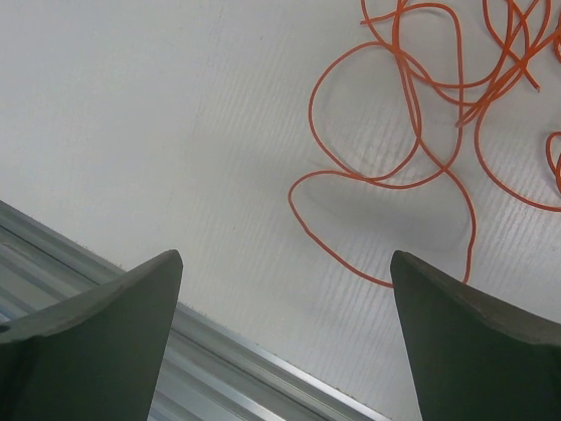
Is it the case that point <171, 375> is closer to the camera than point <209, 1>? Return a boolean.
false
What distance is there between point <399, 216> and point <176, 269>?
~13.6 cm
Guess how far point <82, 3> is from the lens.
~29.8 cm
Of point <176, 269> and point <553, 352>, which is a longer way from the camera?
point <176, 269>
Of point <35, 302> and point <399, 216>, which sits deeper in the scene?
point <35, 302>
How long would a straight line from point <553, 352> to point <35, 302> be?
~39.4 cm
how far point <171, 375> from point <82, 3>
~29.1 cm
